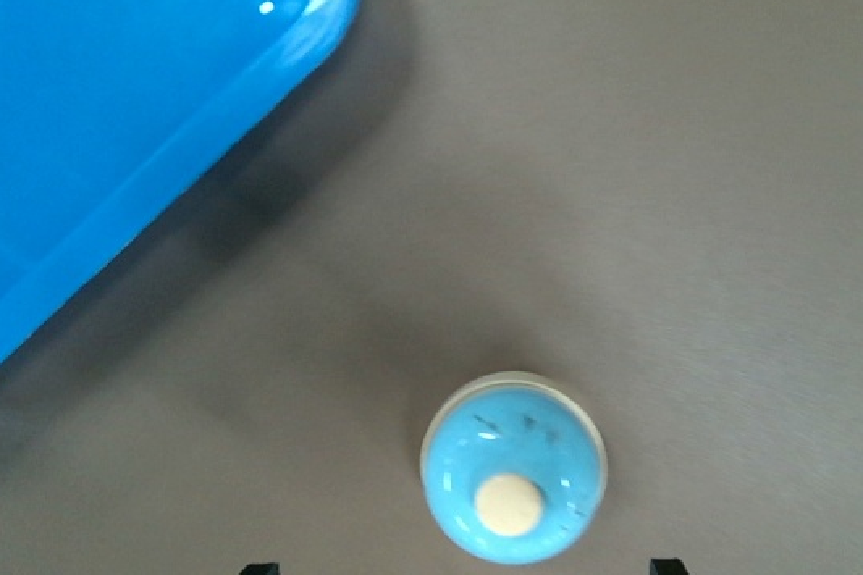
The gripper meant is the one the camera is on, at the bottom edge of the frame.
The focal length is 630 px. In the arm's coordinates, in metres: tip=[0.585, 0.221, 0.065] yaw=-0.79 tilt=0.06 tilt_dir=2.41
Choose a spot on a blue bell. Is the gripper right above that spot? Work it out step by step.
Blue bell: at (514, 465)
Spot straight below the gripper: (475, 528)
Error right in the image ≈ 0.013 m
Error up in the image ≈ 0.020 m
Image right, in the arm's axes = (cos(yaw), sin(yaw)) = (cos(-0.79), sin(-0.79)) = (0.704, -0.710)
Image up, in the arm's axes = (-sin(yaw), cos(yaw)) = (0.710, 0.704)
Move = error right × image right + error up × image up = 0.013 × (0.704, -0.710) + 0.020 × (0.710, 0.704) = (0.023, 0.005) m
Target = tip + move = (0.585, 0.221) + (0.023, 0.005) = (0.608, 0.226) m
Length of the move = √(0.023² + 0.005²) = 0.024 m
Lined up (within 0.02 m)? 0.024 ≥ 0.02, so no
